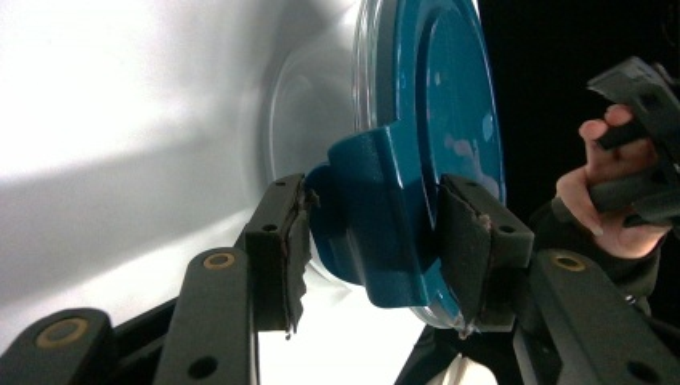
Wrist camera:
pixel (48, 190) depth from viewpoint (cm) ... 8.1
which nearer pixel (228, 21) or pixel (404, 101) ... pixel (404, 101)
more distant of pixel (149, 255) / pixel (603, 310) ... pixel (149, 255)
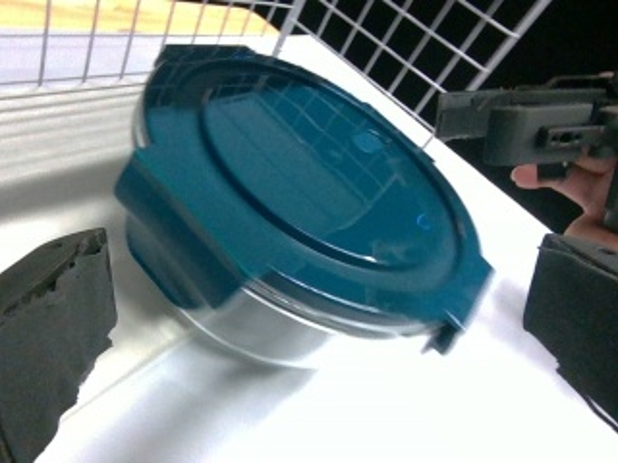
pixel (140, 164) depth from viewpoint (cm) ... 12.2
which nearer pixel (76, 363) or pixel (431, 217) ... pixel (76, 363)
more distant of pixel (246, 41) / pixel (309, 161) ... pixel (246, 41)
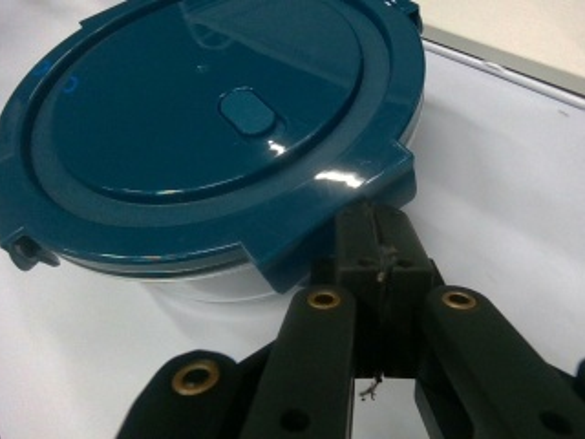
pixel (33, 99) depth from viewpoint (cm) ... 14.2
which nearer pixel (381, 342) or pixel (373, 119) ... pixel (381, 342)
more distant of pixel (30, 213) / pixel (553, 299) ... pixel (553, 299)
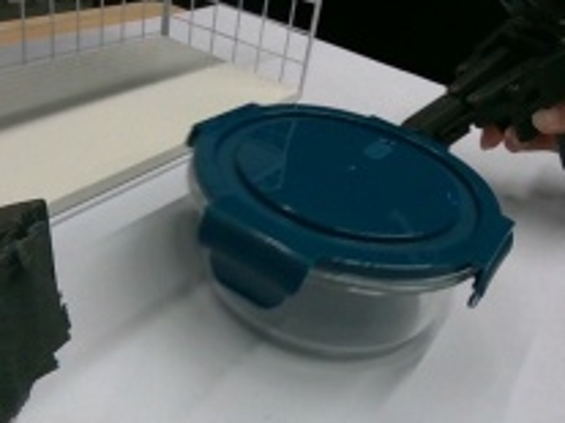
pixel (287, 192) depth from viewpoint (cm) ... 25.3
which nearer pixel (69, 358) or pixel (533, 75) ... pixel (69, 358)
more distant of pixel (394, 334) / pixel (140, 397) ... pixel (394, 334)
